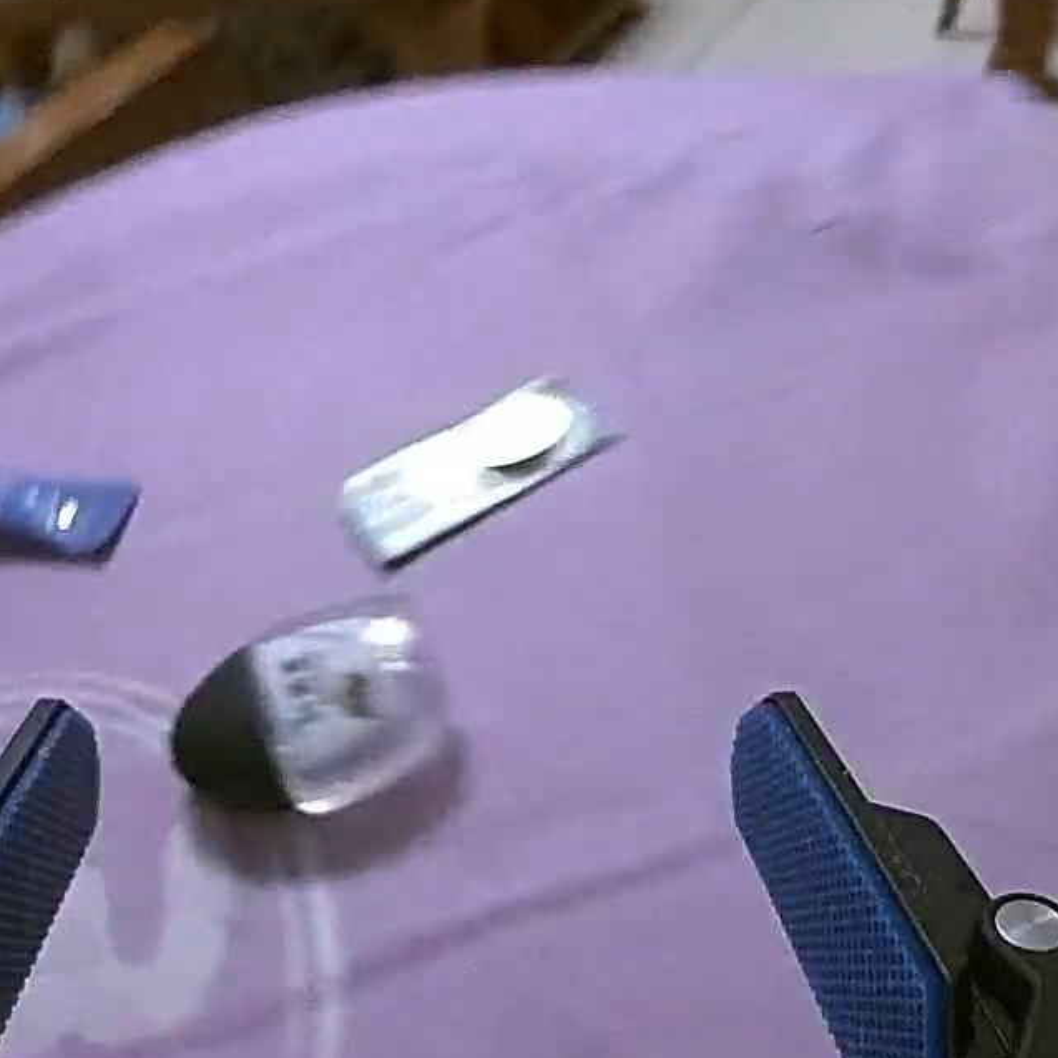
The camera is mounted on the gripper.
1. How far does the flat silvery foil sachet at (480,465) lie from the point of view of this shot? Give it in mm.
228 mm
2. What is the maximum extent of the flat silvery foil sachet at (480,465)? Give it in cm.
6.1 cm
